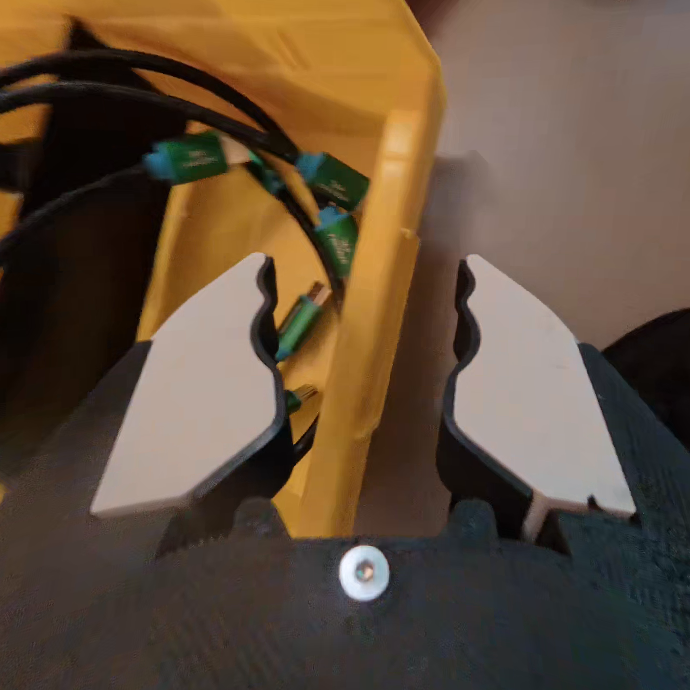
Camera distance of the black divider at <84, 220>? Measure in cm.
approximately 19.2cm

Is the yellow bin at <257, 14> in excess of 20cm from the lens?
no

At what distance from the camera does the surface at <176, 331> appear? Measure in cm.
approximately 9.5cm

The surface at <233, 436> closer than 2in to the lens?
no

